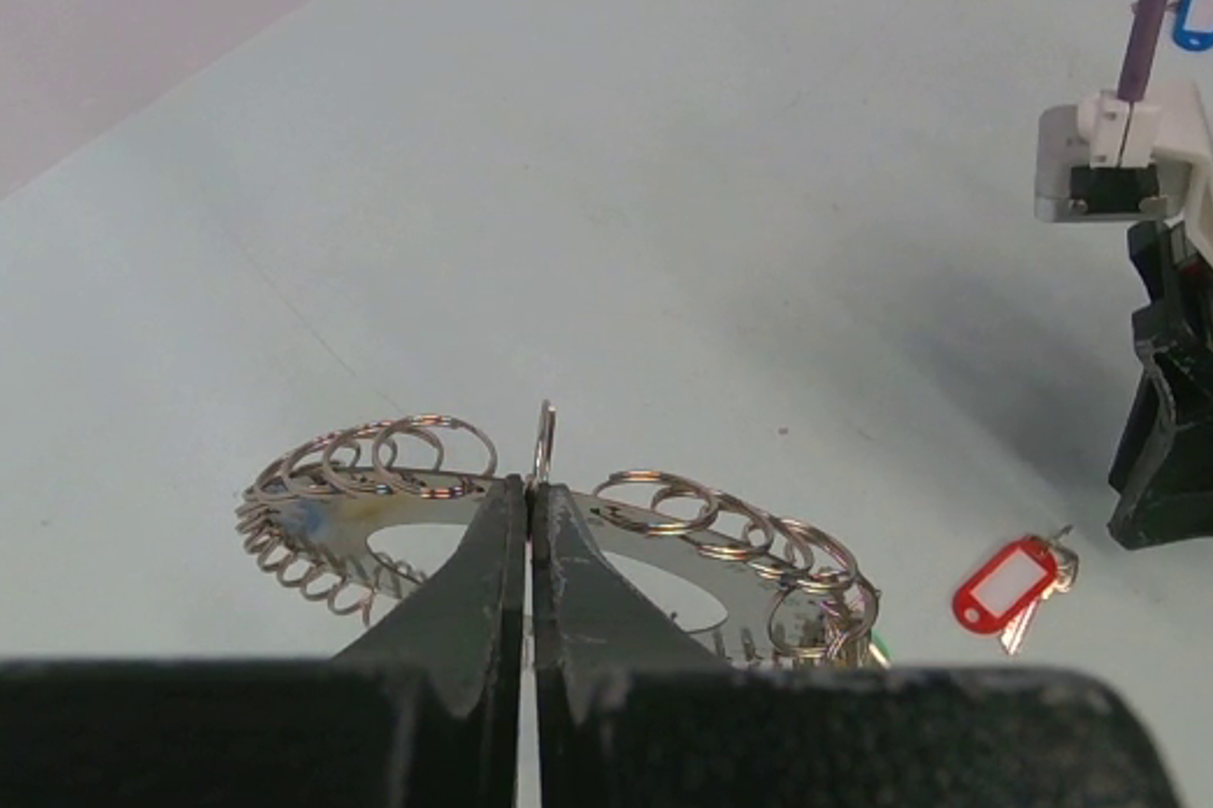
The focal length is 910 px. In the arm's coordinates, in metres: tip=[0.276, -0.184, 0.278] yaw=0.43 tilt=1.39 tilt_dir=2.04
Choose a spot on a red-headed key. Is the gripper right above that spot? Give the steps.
Red-headed key: at (1021, 572)
Going straight down, the gripper lands at: (650, 743)
Error right in the image ≈ 0.161 m
Error up in the image ≈ 0.063 m
Image right, in the arm's axes = (cos(yaw), sin(yaw)) = (cos(0.43), sin(0.43)) = (0.909, 0.417)
Image up, in the arm's axes = (-sin(yaw), cos(yaw)) = (-0.417, 0.909)
Move = error right · image right + error up · image up = 0.161 · (0.909, 0.417) + 0.063 · (-0.417, 0.909) = (0.120, 0.124) m
Goal = tip + move = (0.276, -0.184) + (0.120, 0.124) = (0.396, -0.060) m
Length of the move = √(0.120² + 0.124²) = 0.173 m
Lined up (within 0.02 m)? 0.173 ≥ 0.02, so no
